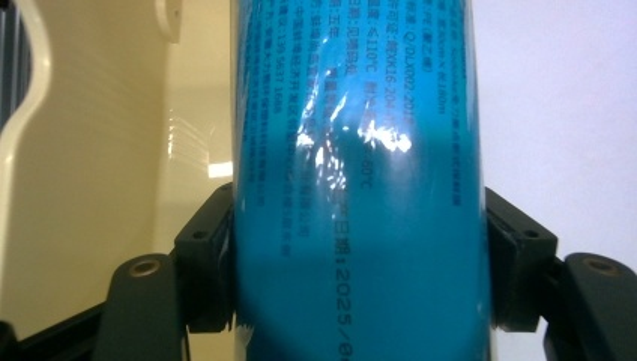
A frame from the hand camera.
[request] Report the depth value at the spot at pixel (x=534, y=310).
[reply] 7.4 centimetres
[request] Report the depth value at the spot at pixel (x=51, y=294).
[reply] 19.2 centimetres
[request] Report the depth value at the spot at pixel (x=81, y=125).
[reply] 21.3 centimetres
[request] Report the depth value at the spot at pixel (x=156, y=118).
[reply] 30.4 centimetres
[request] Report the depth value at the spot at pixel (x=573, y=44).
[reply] 35.6 centimetres
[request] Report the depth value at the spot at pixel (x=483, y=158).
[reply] 34.1 centimetres
